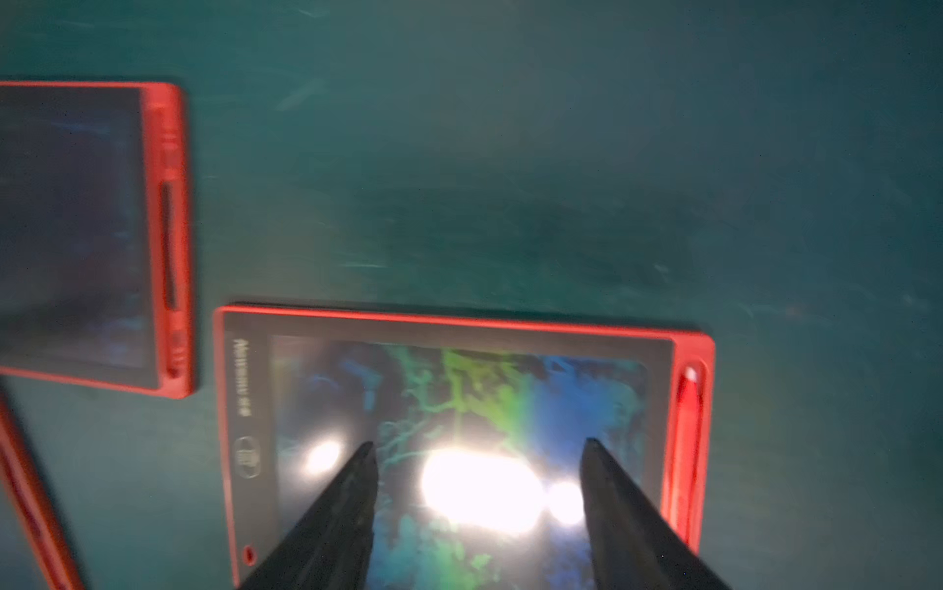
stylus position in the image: (688, 448)
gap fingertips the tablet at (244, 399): 13.7 centimetres
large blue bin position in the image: large blue bin not found
